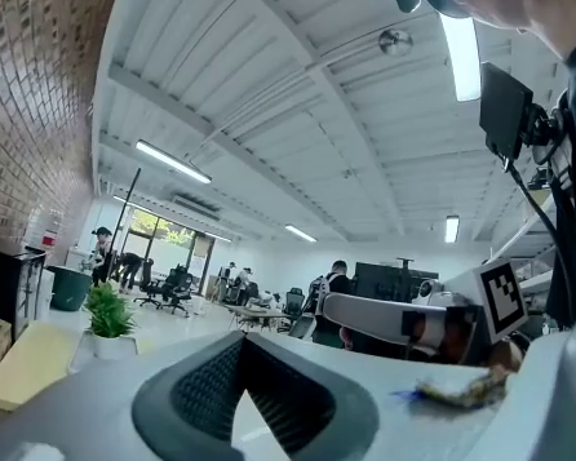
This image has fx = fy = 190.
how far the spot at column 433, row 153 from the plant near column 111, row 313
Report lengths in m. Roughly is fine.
Just about 3.1 m.

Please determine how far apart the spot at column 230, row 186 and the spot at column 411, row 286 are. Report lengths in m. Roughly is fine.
Straight line: 3.6 m.

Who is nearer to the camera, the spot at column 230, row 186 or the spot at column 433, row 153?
I'd say the spot at column 433, row 153.

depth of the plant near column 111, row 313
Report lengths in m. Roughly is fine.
The camera is 0.5 m from the plant near column 111, row 313.

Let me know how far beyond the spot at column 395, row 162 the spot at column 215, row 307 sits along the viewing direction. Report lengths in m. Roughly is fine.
Depth difference is 2.4 m.

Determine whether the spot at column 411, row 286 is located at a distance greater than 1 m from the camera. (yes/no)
yes

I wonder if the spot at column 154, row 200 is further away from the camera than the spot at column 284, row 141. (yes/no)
yes

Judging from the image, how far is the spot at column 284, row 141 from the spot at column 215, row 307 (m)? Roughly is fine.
It comes to 4.5 m.

